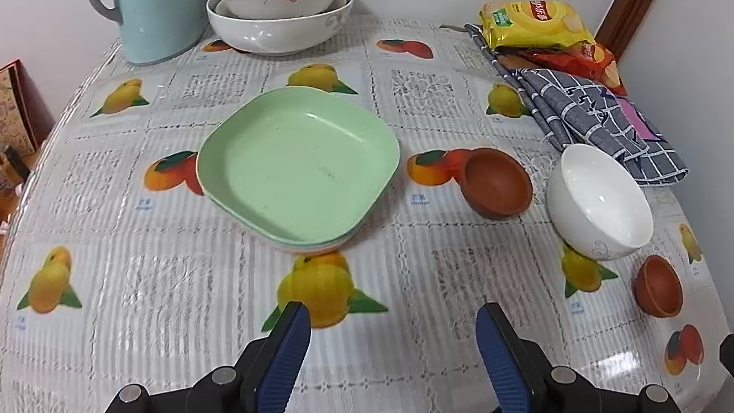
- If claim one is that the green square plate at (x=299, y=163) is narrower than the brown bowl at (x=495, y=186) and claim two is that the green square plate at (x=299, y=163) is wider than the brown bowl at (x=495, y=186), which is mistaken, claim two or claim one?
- claim one
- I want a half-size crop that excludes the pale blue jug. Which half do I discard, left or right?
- left
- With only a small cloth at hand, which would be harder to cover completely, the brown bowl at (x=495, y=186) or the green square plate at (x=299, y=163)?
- the green square plate
